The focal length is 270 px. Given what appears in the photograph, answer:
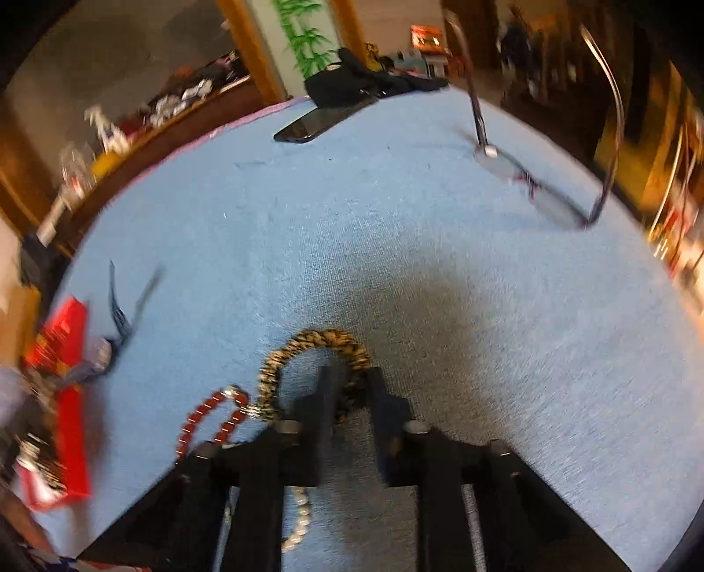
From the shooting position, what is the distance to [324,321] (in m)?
0.15

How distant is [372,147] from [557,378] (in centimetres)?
26.2

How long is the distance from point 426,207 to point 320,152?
0.15 m

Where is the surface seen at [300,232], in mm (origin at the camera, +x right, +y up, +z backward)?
(-36, 55, -200)

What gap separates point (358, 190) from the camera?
21.2 centimetres

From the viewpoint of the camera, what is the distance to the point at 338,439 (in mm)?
119

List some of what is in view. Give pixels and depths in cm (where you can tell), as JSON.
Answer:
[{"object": "white pearl bracelet", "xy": [302, 516]}, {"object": "red beaded bracelet", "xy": [207, 418]}, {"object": "speckled gold-and-black beaded bracelet", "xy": [308, 347]}, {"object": "dark phone", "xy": [321, 121], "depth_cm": 31.3}, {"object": "blue cloth-covered counter", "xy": [395, 263], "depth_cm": 16.4}]

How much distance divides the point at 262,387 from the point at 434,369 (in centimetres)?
9.0

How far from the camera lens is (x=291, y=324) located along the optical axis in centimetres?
15.9

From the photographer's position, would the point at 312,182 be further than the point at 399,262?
Yes

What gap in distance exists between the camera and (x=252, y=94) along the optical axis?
514 mm

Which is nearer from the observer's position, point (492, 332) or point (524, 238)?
point (492, 332)

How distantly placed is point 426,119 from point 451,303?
263 mm

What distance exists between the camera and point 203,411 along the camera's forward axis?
5.48 inches

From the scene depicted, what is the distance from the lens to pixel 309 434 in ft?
0.26

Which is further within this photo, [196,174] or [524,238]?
[196,174]

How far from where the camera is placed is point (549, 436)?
91 millimetres

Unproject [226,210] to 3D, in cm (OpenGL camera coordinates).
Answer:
(-12.7, 9.9, -25.2)
